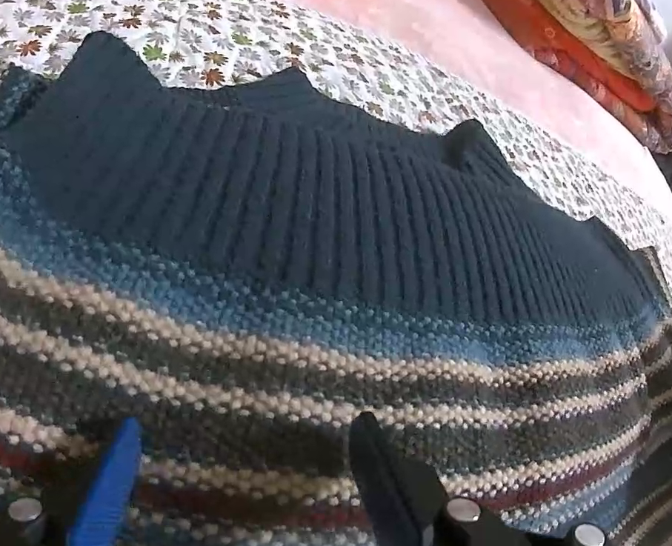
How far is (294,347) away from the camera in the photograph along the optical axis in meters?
0.137

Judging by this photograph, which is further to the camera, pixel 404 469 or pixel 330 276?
pixel 330 276

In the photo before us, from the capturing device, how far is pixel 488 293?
185mm

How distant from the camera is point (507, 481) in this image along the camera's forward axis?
146mm

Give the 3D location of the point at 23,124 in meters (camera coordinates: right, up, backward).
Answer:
(-0.100, 0.053, -0.119)

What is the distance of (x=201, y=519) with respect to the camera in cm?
10.3

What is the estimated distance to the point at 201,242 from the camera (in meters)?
0.140

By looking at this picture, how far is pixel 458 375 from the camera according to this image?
159 mm

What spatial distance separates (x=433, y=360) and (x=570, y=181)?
342 mm

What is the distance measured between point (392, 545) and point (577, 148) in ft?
1.730

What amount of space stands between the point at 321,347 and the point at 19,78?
14.7 centimetres

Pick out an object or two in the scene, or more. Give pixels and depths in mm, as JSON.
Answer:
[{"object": "striped sweater", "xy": [213, 345], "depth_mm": 126}]

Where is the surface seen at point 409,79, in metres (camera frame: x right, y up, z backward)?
(0.060, 0.145, -0.320)

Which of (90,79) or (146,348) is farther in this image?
(90,79)

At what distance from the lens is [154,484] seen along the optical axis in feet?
0.332

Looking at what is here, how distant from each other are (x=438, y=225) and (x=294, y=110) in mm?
92

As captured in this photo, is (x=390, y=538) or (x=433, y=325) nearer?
(x=390, y=538)

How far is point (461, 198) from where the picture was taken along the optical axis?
20.8 centimetres
